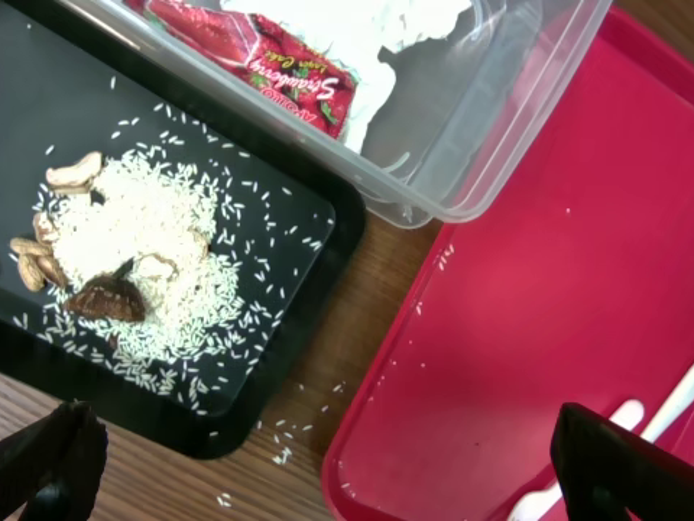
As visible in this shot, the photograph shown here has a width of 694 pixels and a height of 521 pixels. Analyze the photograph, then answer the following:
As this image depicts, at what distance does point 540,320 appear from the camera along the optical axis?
36.0 centimetres

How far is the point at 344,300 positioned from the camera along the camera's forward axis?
325mm

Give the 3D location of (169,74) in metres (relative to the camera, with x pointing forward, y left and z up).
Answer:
(0.268, 0.103, 0.108)

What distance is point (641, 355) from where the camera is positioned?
0.385 metres

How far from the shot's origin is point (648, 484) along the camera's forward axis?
69 mm

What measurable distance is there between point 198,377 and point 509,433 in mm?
237

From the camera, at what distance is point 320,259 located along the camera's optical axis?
31.5cm

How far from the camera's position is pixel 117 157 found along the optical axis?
279 millimetres

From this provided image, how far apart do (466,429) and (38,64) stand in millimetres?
372

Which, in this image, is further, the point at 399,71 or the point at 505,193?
the point at 505,193

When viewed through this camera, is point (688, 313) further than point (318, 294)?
Yes

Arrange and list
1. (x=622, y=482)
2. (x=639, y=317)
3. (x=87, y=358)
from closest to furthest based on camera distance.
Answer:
(x=622, y=482)
(x=87, y=358)
(x=639, y=317)

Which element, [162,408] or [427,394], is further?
[427,394]

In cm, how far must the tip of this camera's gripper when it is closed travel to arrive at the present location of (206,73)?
20.4

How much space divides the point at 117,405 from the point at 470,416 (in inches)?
9.70

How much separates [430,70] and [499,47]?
0.175 feet

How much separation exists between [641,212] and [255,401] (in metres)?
0.325

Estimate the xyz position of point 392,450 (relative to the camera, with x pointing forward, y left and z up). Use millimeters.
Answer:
(342, -33, -139)

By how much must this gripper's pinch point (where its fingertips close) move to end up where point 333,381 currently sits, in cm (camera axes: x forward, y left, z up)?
(23.4, 0.5, -5.1)

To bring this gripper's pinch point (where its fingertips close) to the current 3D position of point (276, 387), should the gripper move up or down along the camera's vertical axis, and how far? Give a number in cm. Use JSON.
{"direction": "down", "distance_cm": 4.9}

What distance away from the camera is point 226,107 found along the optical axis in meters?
0.279

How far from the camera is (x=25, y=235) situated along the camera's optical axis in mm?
271

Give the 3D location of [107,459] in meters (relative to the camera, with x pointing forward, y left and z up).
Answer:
(0.297, 0.156, -0.130)

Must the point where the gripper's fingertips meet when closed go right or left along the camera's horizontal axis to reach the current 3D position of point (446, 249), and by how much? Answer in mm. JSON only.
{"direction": "right", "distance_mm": 74}

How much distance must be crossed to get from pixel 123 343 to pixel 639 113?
40.6 centimetres

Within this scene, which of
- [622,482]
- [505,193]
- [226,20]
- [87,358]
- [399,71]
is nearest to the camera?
[622,482]

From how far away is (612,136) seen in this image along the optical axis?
35.9 centimetres
